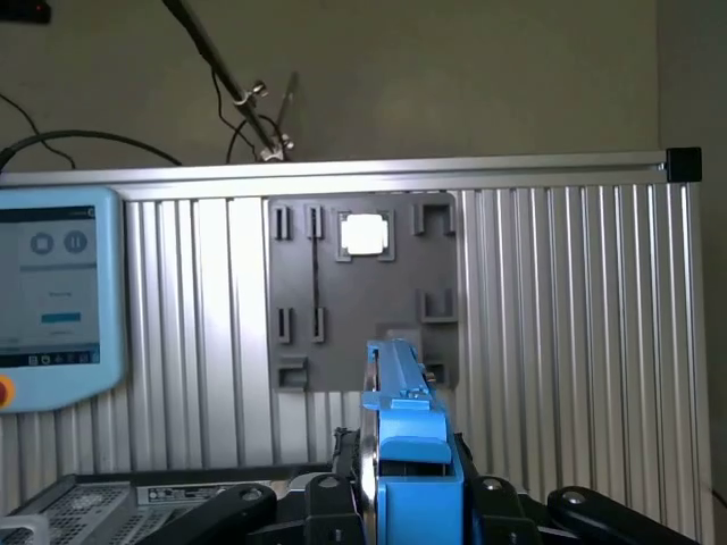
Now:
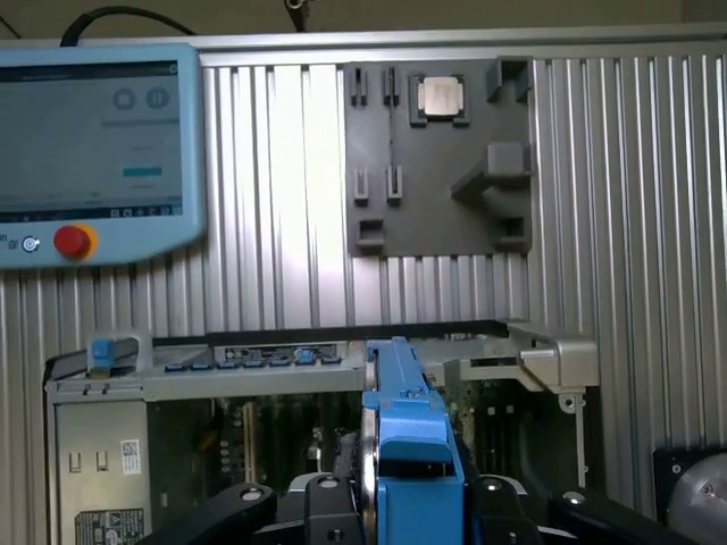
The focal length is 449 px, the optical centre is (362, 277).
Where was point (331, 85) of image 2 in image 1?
[256, 218]
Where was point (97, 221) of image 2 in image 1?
[13, 371]
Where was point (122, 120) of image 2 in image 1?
[40, 266]
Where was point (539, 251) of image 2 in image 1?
[467, 384]
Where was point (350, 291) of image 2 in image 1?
[276, 429]
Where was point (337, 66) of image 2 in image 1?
[263, 198]
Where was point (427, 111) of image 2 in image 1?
[350, 251]
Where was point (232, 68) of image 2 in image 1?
[156, 202]
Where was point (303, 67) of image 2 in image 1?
[228, 200]
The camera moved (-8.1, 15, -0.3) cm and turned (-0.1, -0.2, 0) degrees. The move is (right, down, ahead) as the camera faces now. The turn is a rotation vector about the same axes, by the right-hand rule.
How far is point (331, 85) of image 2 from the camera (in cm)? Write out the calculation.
Match in image 1: (256, 218)
Lens distortion: small
Corrected for the turn = (256, 218) rotated by (0.1, 0.2, 0) degrees = (258, 217)
Parallax in y = 217 - 85 = 132 px
Pixels from centre = 217 - 277 = -60 px
Depth = (focal length * move down - pixels from centre * move ahead) / parallax = (449 * 15 - (-60) * (-0.3)) / 132 = (6735 - 18) / 132 = 6717 / 132 = 50.9 cm
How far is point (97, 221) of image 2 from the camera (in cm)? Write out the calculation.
Match in image 1: (13, 371)
Lens distortion: small
Corrected for the turn = (13, 371) rotated by (0.1, 0.2, 0) degrees = (16, 370)
Parallax in y = 370 - 221 = 149 px
Pixels from centre = 370 - 277 = 93 px
Depth = (focal length * move down - pixels from centre * move ahead) / parallax = (449 * 15 - 93 * (-0.3)) / 149 = (6735 - (-27.9)) / 149 = 6762.9 / 149 = 45.4 cm
